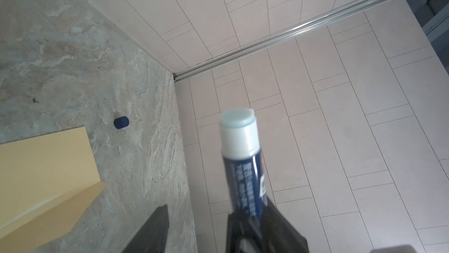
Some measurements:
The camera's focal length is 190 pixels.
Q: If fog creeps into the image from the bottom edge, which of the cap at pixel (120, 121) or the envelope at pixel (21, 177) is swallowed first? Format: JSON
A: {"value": "the envelope"}
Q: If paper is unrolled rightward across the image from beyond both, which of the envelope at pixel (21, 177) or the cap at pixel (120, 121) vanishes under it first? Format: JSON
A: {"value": "the envelope"}
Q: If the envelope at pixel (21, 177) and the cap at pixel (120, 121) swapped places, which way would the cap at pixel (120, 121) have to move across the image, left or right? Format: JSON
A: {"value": "left"}
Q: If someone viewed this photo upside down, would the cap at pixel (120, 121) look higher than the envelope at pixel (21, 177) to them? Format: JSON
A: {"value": "no"}
